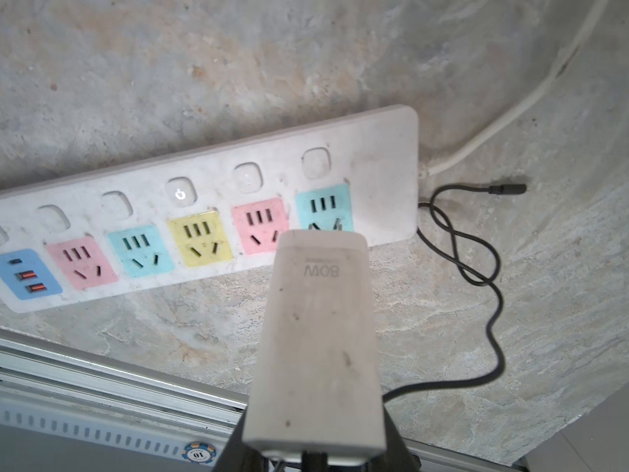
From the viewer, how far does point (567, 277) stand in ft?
0.797

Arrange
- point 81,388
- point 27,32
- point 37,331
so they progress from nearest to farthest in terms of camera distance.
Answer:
1. point 27,32
2. point 37,331
3. point 81,388

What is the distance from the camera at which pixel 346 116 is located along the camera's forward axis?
16.9 cm

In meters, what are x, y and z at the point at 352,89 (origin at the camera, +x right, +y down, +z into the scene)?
(0.025, -0.087, 0.175)

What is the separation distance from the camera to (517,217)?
0.217 metres

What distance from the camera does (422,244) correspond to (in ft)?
0.734

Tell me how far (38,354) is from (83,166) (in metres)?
0.193

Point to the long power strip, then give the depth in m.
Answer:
[381,164], 0.164 m

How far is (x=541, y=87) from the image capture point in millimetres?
179

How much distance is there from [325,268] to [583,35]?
0.725 feet

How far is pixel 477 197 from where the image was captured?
0.683 feet

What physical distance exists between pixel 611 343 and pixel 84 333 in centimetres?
54.7

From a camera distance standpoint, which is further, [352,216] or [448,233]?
[448,233]

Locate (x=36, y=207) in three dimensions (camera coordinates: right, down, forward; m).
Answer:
(-0.176, -0.016, 0.172)

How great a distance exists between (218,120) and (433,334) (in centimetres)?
26.3

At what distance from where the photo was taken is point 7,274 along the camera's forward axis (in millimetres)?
189

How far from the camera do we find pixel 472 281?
24.0cm

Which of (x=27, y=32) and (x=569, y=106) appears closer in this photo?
(x=27, y=32)

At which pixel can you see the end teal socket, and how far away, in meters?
(323,204), 0.174 meters
